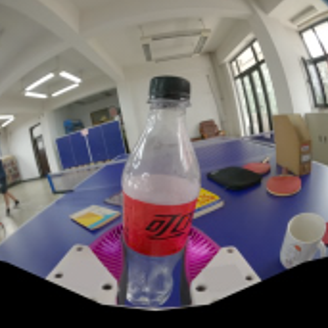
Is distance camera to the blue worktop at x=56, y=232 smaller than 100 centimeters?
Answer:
Yes
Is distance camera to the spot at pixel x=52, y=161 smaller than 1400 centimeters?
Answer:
Yes
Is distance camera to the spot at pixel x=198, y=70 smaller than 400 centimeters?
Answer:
No
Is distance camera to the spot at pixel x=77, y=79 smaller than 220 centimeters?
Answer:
No
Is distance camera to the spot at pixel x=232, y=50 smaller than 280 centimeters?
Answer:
No
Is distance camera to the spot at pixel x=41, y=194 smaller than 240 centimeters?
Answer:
No
